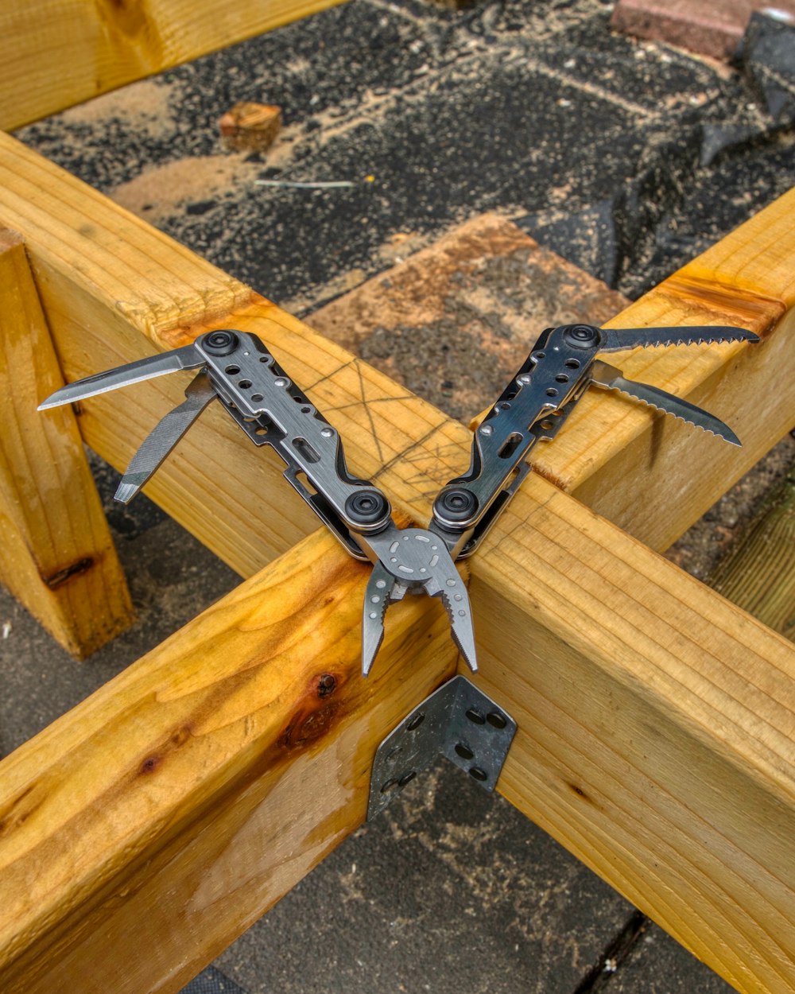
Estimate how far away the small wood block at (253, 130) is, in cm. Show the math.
Edges: (218, 123), (281, 123)
Actual size ≈ 6.9 cm
Apparent size = 281 - 218 = 63 px
Focal length ≈ 810 px
Distance from the camera = focal length × actual size / apparent size = 810 × 6.9 / 63 = 88.7 cm
